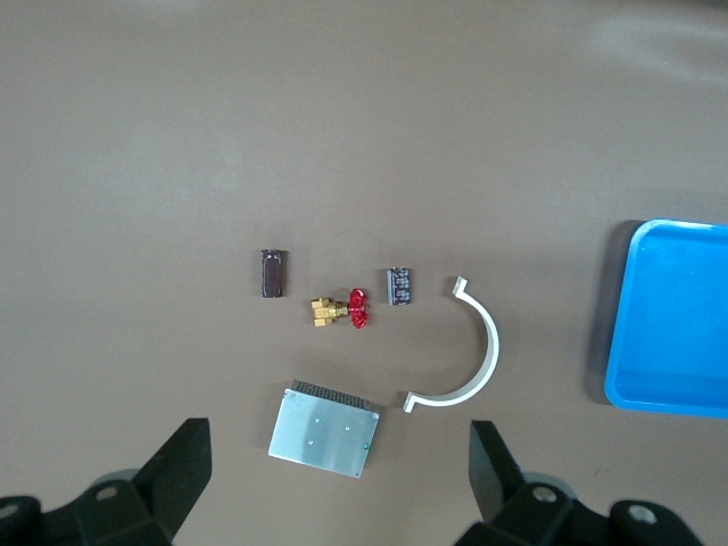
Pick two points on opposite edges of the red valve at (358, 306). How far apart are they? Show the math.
Physical span: about 5.0 cm
Opposite edges: (358, 289), (358, 328)
Apparent span = 328 - 289 = 39 px
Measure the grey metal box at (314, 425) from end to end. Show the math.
Physical span: about 12.9 cm
Opposite edges: (277, 416), (371, 441)
Apparent span = sqrt((371 - 277)^2 + (441 - 416)^2) = 97 px
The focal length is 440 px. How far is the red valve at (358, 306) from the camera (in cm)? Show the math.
Distance = focal length * physical span / apparent span = 440 * 5.0 / 39 = 56.4 cm
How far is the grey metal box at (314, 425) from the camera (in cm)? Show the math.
Distance = focal length * physical span / apparent span = 440 * 12.9 / 97 = 58.5 cm
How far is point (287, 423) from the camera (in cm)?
58.5
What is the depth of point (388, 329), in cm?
61.0
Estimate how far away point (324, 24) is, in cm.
55.7
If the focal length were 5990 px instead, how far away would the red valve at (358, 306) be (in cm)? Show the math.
Distance = focal length * physical span / apparent span = 5990 * 5.0 / 39 = 767.9 cm
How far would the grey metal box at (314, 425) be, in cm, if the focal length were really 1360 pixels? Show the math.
Distance = focal length * physical span / apparent span = 1360 * 12.9 / 97 = 180.9 cm
